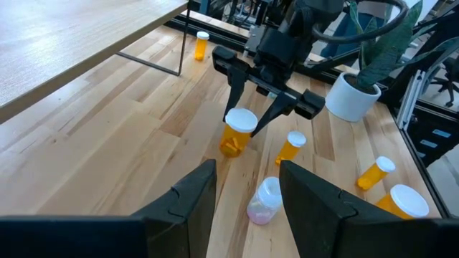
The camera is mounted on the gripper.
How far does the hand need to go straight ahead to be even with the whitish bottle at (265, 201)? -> around 12.4cm
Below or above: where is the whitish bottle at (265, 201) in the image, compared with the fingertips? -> below
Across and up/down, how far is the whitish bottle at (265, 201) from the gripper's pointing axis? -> 2.8cm to the right and 10.9cm down
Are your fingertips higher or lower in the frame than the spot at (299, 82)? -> lower
